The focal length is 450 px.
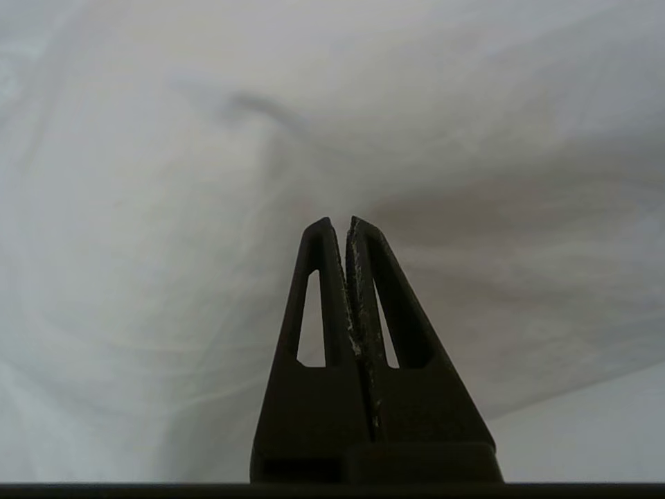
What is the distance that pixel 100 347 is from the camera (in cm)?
16.1

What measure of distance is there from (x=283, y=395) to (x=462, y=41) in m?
0.108

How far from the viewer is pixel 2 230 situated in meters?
0.182

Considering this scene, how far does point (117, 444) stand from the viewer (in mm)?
168

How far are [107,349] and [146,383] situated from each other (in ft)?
0.064

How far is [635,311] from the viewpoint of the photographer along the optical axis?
6.06 inches

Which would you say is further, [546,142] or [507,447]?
[507,447]

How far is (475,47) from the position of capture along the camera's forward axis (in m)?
0.127

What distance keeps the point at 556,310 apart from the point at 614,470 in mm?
88

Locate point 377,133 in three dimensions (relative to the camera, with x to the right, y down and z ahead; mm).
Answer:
(13, -34, 134)

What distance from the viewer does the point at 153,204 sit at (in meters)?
0.151

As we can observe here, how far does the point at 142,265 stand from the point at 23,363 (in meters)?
0.083

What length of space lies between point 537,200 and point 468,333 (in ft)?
0.177

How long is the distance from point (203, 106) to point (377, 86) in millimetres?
58

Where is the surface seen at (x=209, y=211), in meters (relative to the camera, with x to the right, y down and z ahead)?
(-0.040, -0.012, 0.145)

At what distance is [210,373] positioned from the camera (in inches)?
6.02

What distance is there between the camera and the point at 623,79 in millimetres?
119

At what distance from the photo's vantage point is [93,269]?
0.525 ft

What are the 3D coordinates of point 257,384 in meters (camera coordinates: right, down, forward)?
(-0.027, 0.048, 0.158)

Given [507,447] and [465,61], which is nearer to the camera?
[465,61]
